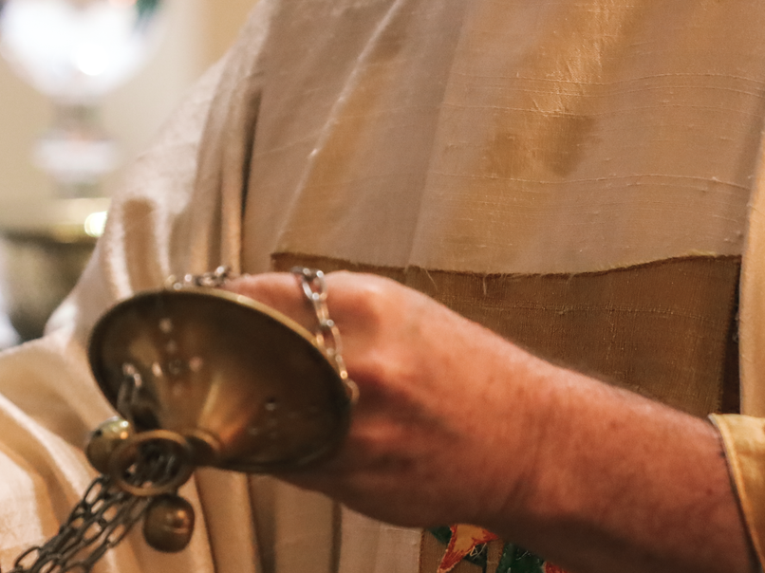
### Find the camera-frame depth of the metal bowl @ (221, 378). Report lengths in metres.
0.754 m

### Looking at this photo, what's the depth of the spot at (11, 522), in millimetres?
1002 mm

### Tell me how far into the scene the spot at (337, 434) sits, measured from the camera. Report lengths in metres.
0.758 m

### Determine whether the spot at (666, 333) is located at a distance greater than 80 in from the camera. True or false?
false

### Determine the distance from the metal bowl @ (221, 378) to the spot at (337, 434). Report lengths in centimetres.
4.0 cm

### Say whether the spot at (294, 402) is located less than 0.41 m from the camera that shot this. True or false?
false

